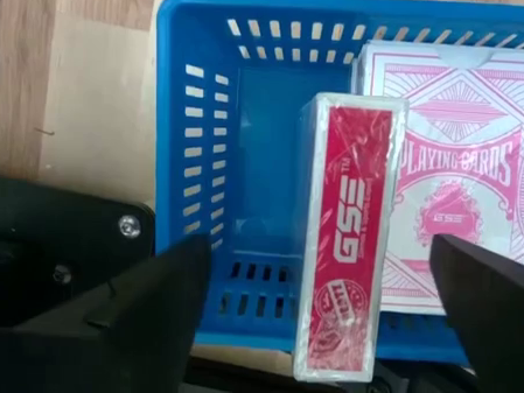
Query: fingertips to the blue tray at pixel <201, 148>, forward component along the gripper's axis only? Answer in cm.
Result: 4.1
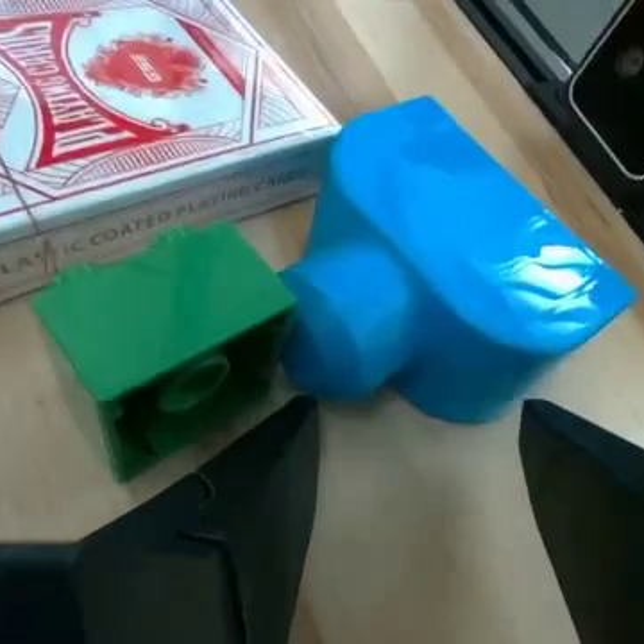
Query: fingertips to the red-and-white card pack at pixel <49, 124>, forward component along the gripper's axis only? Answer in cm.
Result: 1.9
